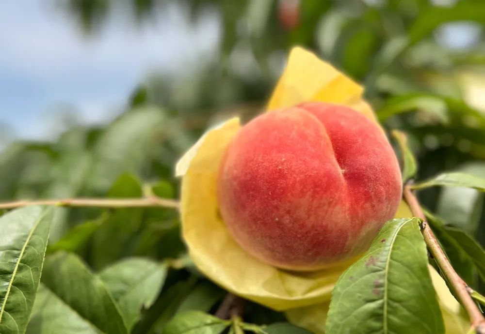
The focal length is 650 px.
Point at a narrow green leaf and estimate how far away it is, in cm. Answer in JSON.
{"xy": [118, 226], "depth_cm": 39.3}
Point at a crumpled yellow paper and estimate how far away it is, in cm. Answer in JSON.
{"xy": [213, 227], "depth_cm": 31.6}
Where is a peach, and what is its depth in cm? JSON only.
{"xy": [307, 185], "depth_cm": 26.9}
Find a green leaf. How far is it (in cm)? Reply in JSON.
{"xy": [388, 287], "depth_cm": 24.0}
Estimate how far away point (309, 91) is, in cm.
33.2
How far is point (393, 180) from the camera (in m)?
0.280
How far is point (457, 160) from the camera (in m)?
0.465
